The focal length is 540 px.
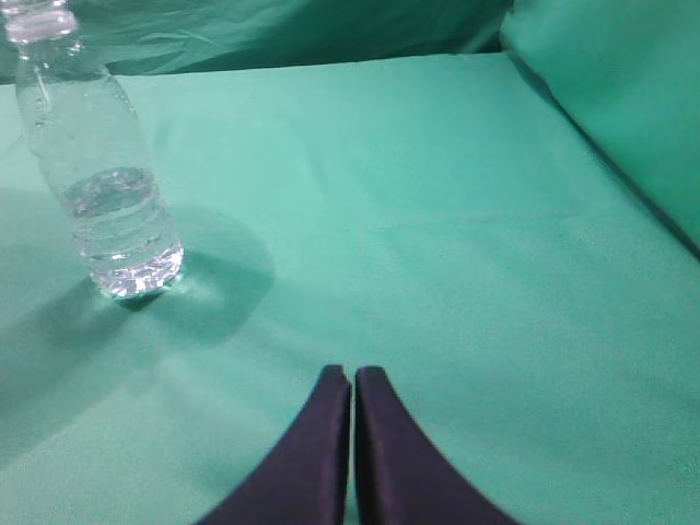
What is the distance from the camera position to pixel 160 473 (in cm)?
24.7

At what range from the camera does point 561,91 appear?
0.492 metres

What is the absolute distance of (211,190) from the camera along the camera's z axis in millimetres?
440

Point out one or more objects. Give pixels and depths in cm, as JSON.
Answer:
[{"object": "cloth", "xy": [613, 98], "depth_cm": 41.2}]

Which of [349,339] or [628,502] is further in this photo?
[349,339]

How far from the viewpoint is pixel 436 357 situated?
28.4 centimetres

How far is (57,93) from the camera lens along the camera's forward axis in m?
0.264

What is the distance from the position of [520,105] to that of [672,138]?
0.184 m

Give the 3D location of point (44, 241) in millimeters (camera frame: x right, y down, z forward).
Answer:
(-229, -1, 403)

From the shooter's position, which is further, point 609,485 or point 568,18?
point 568,18

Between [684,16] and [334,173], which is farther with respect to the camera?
[334,173]

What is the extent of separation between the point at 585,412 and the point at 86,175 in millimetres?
276

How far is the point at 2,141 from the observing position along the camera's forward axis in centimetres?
54.8

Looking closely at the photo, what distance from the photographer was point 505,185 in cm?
40.9

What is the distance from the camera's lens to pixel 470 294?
0.319m

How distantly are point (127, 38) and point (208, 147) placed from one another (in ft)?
0.911

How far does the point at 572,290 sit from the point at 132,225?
258 millimetres

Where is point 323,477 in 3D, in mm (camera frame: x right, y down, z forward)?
(-4, 32, 74)
